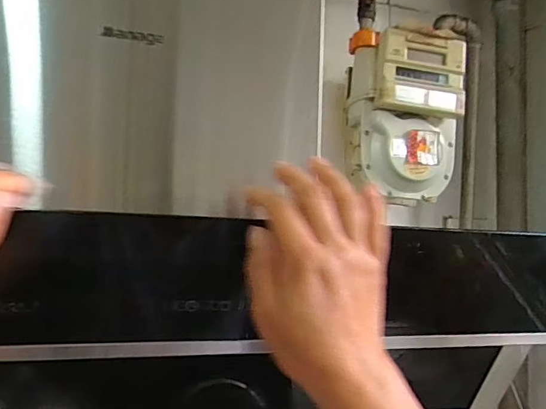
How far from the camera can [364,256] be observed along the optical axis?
1.015ft

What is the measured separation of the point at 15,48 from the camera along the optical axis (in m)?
0.973

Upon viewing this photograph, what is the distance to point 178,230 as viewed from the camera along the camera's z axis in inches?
28.63

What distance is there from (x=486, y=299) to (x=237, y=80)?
35.90 inches

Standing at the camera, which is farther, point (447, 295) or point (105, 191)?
point (447, 295)

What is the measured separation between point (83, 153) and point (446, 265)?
1.166 m

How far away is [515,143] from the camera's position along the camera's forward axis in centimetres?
75.6

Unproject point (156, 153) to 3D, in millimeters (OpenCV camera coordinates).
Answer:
(-308, -134, 1245)

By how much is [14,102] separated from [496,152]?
3.152 feet

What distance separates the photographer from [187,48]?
1176mm

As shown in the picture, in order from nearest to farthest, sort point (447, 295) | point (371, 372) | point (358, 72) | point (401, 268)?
point (371, 372)
point (358, 72)
point (447, 295)
point (401, 268)

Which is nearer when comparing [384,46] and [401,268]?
[384,46]

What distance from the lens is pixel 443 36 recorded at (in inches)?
26.12

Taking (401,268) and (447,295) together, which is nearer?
(447,295)

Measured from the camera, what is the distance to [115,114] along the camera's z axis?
1355 mm

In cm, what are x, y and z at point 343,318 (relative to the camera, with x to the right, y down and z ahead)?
(4.3, 6.9, 28.5)

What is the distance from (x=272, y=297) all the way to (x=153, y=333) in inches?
19.28

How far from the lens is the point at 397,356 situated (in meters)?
1.111

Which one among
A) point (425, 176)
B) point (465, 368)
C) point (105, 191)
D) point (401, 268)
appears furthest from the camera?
point (401, 268)

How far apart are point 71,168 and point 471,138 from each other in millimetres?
1141

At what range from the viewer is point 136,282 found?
72.6 centimetres

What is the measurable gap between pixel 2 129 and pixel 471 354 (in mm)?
1053

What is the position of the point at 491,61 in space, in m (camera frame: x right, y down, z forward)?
(0.375, -0.245, 0.790)
